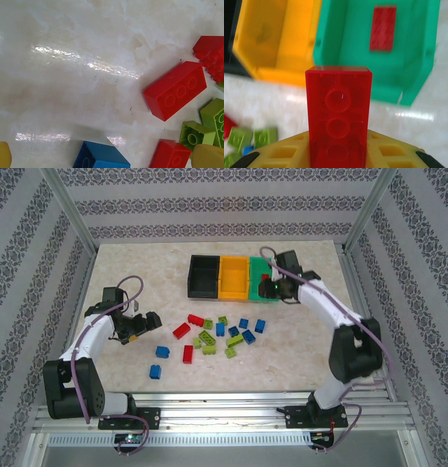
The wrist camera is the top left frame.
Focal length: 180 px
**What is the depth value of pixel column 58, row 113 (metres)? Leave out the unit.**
0.16

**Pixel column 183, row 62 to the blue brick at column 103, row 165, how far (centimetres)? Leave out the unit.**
14

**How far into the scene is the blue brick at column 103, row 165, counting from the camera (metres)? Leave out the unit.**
0.16

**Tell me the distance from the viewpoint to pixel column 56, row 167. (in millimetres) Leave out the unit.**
170

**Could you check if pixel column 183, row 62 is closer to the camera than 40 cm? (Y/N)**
Y.

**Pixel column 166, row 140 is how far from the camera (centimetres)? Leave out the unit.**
23

